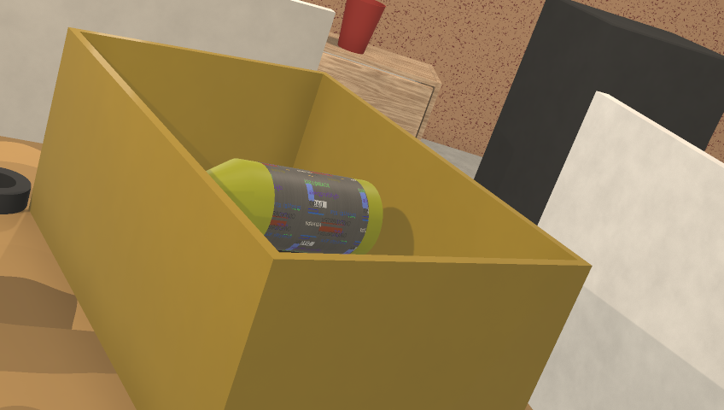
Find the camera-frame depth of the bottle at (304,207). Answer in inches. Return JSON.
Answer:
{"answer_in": 26.9}
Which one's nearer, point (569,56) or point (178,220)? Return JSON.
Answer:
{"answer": "point (178,220)"}
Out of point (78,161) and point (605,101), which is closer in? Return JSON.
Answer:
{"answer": "point (78,161)"}
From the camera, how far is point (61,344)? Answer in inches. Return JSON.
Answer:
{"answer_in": 24.8}
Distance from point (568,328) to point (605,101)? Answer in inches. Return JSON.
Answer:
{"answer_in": 11.5}
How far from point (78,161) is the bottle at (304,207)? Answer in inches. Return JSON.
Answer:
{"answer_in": 7.3}
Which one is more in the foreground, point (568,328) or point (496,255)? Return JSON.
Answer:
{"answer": "point (496,255)"}
